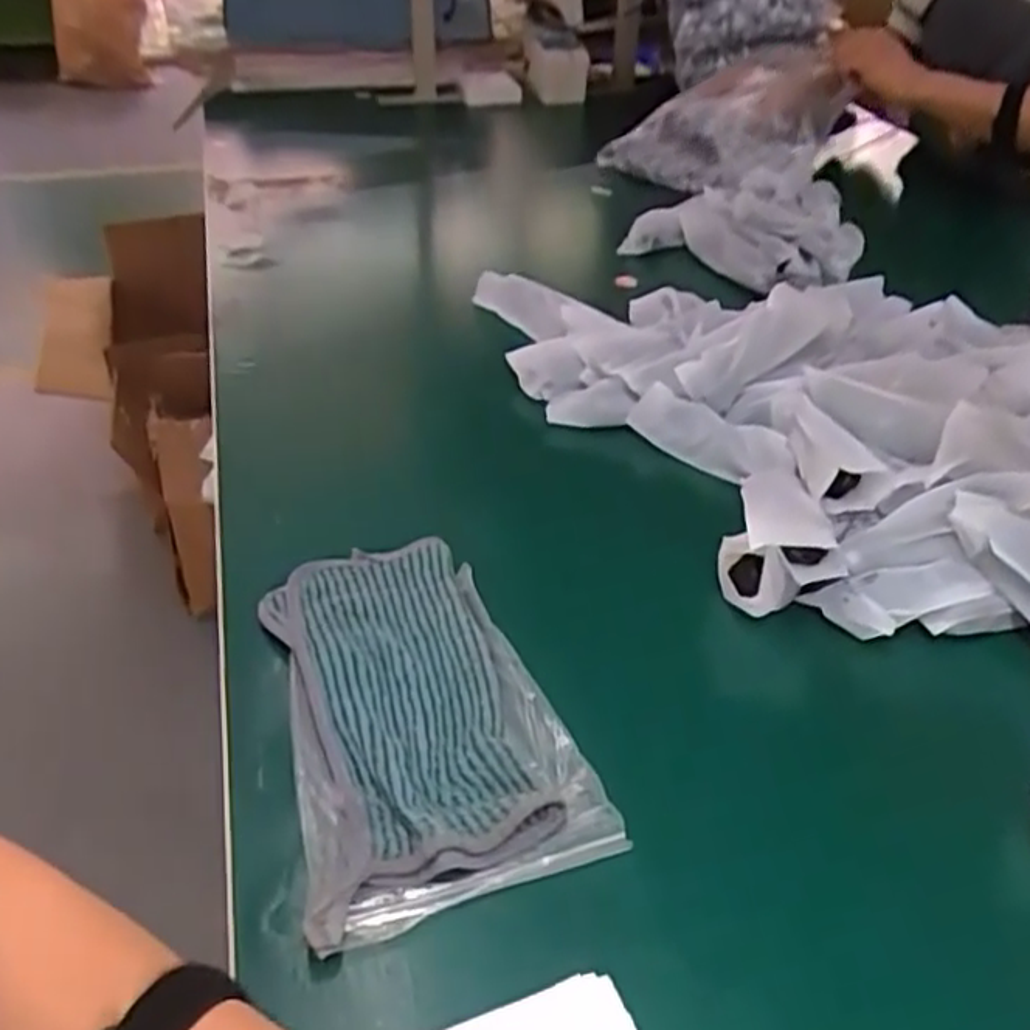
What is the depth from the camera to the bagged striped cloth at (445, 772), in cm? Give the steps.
Edges: (306, 562), (437, 914)
Physical size across the line of sight ≈ 20.3 cm
Size in the image = √((437 - 306)² + (914 - 562)²) = 376 px
Focal length ≈ 940 px
Distance = focal length × physical size / size in the image = 940 × 20.3 / 376 = 50.8 cm
